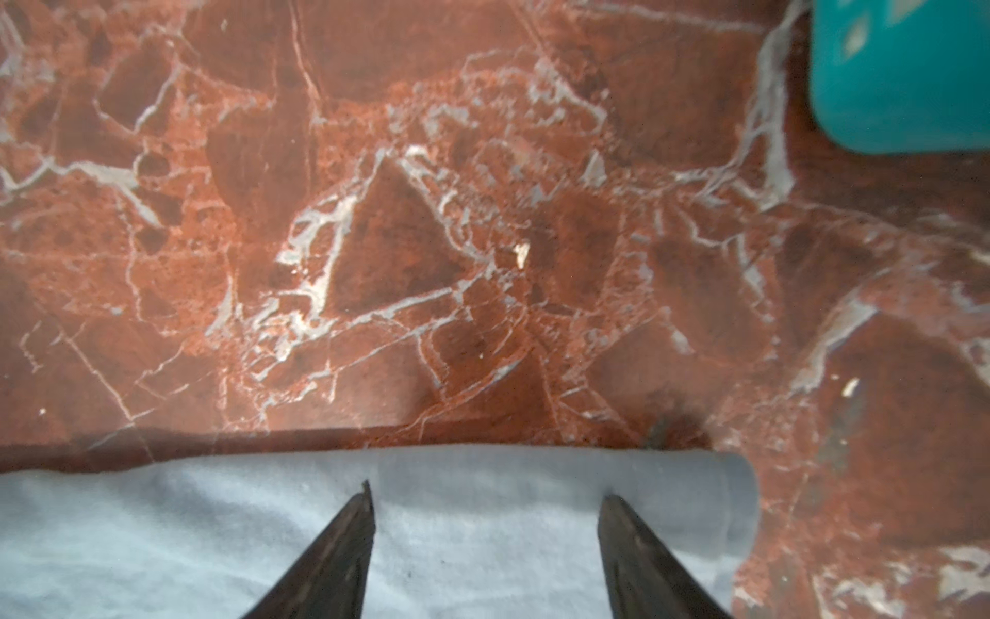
Query: The gripper should point straight at the grey cloth at (177, 538). How far must it move in each in-plane direction?
(A) right by 92 mm / down by 18 mm
(B) left by 92 mm / down by 18 mm
Result: (B) left by 92 mm / down by 18 mm
Query: gripper has to go right for the teal basket at (892, 46)?
(A) Yes
(B) No
Result: (A) Yes
Query: Range to the teal basket at (892, 46)?
(A) 34 mm
(B) 64 mm
Result: (B) 64 mm
Query: wrist cam says up or down from the gripper axis for the teal basket at (892, 46)?
(A) down
(B) up
Result: (B) up
